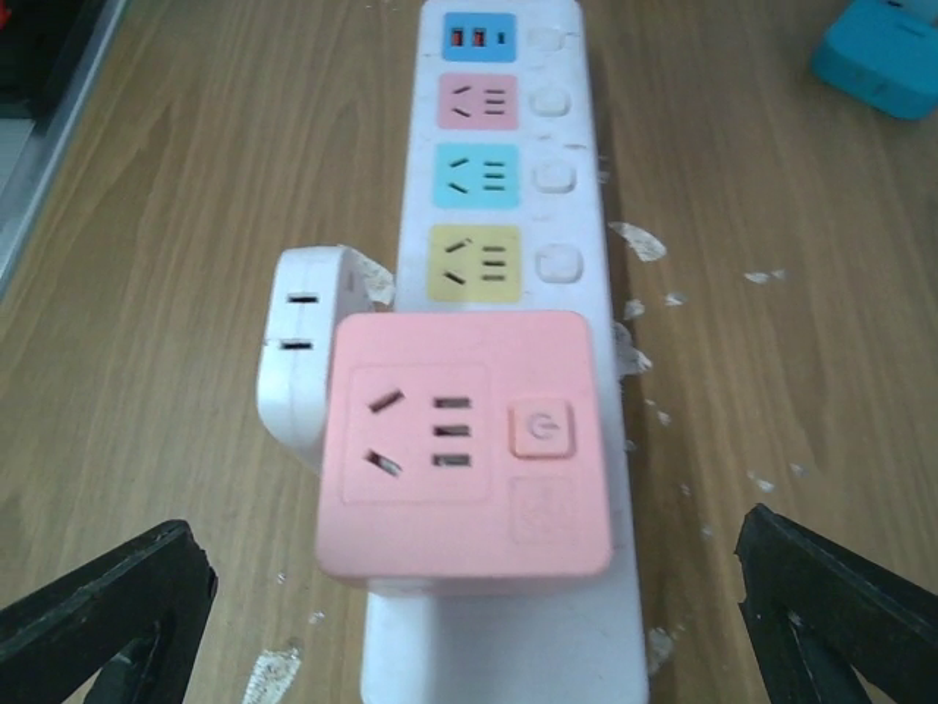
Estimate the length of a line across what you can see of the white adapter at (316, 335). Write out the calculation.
Actual span ≈ 5.3 cm
Opposite edges: (295, 454), (332, 246)
Apparent span = √((332 − 295)² + (454 − 246)²) = 211 px
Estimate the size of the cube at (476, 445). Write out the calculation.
Actual span ≈ 5.8 cm
Opposite edges: (324, 445), (600, 445)
Apparent span = 600 − 324 = 276 px
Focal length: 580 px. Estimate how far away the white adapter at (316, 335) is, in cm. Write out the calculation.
Distance from the camera = focal length × actual span / apparent span = 580 × 5.3 / 211 = 14.6 cm
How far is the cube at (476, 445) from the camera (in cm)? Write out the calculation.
Distance from the camera = focal length × actual span / apparent span = 580 × 5.8 / 276 = 12.2 cm
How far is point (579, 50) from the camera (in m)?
0.259
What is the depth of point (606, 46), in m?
0.309
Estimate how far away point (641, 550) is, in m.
0.197
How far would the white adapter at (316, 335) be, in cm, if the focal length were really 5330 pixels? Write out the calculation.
Distance from the camera = focal length × actual span / apparent span = 5330 × 5.3 / 211 = 133.9 cm
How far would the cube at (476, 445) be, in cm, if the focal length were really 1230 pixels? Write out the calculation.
Distance from the camera = focal length × actual span / apparent span = 1230 × 5.8 / 276 = 25.8 cm
